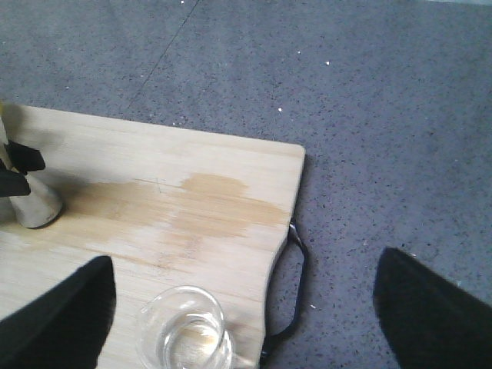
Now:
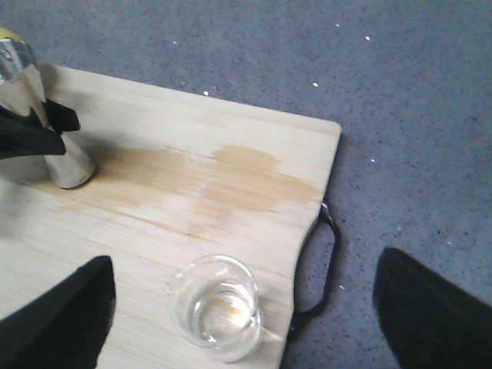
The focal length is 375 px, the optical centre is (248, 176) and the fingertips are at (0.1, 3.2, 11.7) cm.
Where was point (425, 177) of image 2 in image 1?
[387, 193]
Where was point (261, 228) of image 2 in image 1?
[231, 254]
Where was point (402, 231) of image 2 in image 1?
[368, 246]
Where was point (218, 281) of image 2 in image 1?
[187, 312]
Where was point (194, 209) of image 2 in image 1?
[164, 240]
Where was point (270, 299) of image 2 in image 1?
[242, 324]
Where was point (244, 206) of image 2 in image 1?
[214, 233]
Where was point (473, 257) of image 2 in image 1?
[436, 267]
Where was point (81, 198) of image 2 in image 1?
[49, 237]
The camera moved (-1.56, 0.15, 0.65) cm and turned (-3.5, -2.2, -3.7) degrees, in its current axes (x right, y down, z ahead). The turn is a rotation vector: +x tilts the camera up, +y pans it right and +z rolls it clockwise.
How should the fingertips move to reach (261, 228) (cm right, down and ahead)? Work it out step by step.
In image 1: (231, 254)
Lens distortion: small
With the camera's turn undone = (231, 254) rotated by (3.5, 2.2, 3.7) degrees = (241, 230)
Parallax in x = 241 - 261 = -20 px
Pixels from centre = 241 - 248 = -7 px
Depth = (focal length · move right - pixels from centre · move ahead) / parallax = (375 · (-1.56) - (-7) · 0.65) / (-20) = (-585 - (-4.55)) / (-20) = -580.45 / (-20) = 29.0 cm
Right of the camera = (x - centre x) · depth / focal length = (261 - 248) · 29.0 / 375 = 1.0 cm
Down from the camera = (y - centre y) · depth / focal length = (228 - 176) · 29.0 / 375 = 4.0 cm
From the fingertips = (right, down, depth) - fingertips = (1.0, 4.0, 29.0) - (0.1, 3.2, 11.7) = (0.9, 0.8, 17.3) cm
Between the fingers? no
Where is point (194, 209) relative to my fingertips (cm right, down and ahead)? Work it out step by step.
In image 1: (164, 240)
Lens distortion: small
With the camera's turn undone = (164, 240) rotated by (3.5, 2.2, 3.7) degrees = (176, 211)
Parallax in x = 176 - 194 = -18 px
Pixels from centre = 176 - 248 = -72 px
Depth = (focal length · move right - pixels from centre · move ahead) / parallax = (375 · (-1.56) - (-72) · 0.65) / (-18) = (-585 - (-46.8)) / (-18) = -538.2 / (-18) = 29.9 cm
Right of the camera = (x - centre x) · depth / focal length = (194 - 248) · 29.9 / 375 = -4.3 cm
Down from the camera = (y - centre y) · depth / focal length = (209 - 176) · 29.9 / 375 = 2.6 cm
From the fingertips = (right, down, depth) - fingertips = (-4.3, 2.6, 29.9) - (0.1, 3.2, 11.7) = (-4.4, -0.6, 18.2) cm
Between the fingers? no
